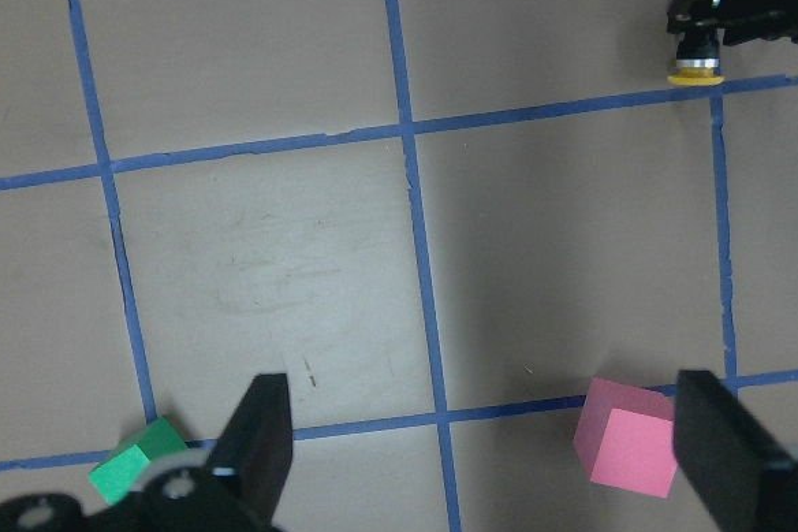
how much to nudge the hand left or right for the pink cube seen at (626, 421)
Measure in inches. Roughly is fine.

Right: 5 inches.

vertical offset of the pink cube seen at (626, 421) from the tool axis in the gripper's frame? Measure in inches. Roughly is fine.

Down: 6 inches.

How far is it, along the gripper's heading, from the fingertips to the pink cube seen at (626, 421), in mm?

281 millimetres.

